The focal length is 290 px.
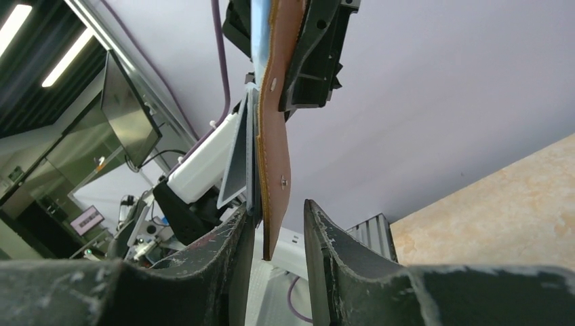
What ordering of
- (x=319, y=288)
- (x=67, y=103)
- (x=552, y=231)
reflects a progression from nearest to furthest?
(x=319, y=288) < (x=552, y=231) < (x=67, y=103)

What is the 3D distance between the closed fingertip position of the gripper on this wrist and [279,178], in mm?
14

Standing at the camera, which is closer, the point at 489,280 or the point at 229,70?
the point at 489,280

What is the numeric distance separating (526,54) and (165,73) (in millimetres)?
801

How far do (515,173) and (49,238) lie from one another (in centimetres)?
535.2

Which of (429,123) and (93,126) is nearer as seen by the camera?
(429,123)

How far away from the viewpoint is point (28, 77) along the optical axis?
307.6cm

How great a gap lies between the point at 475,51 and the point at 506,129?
18.3cm

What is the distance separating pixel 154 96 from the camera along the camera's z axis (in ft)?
2.440

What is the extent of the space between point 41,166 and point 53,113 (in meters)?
0.789

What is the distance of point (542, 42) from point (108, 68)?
898 millimetres

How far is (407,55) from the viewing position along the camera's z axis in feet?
2.022

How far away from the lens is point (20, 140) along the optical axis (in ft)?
12.948

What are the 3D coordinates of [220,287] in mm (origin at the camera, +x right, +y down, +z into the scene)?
(-16, 29, 68)

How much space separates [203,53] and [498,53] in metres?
0.636

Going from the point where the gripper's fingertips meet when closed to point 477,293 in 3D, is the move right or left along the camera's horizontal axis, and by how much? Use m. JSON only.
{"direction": "right", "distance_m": 0.024}

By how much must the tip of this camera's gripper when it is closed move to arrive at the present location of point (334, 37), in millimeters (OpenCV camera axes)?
(44, -128, 98)

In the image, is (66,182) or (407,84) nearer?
(407,84)

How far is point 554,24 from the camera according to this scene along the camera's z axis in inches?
21.52

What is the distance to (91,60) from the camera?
345.0 cm

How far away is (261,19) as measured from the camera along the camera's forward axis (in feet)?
0.402

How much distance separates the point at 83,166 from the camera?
4.077 meters

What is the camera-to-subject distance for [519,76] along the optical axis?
58.9cm

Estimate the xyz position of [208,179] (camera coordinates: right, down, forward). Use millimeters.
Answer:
(-117, 22, 433)

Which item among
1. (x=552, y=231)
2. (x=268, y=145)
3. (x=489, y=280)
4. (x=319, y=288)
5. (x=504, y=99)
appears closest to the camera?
(x=489, y=280)

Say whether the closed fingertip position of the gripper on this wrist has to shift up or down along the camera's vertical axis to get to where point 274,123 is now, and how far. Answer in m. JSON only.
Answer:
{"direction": "up", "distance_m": 0.043}

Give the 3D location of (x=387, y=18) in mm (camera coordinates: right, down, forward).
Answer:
(205, -300, 598)
